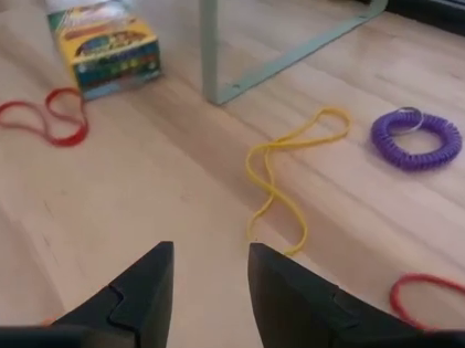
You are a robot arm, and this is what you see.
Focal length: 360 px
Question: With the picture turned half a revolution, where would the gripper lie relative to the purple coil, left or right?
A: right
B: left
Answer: A

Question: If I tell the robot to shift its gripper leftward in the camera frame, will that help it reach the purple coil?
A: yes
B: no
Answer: B

